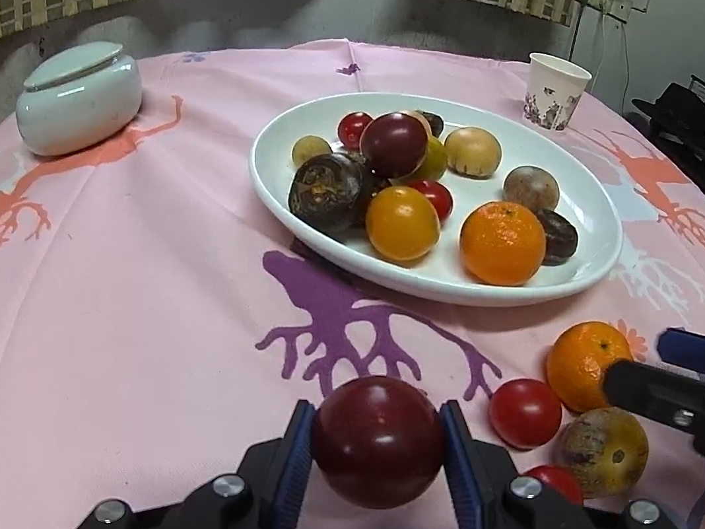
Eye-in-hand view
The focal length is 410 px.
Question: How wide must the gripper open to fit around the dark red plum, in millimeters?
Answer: around 35 mm

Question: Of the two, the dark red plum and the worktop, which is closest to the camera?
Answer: the dark red plum

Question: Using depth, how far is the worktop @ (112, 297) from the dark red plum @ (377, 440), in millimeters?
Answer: around 166 mm

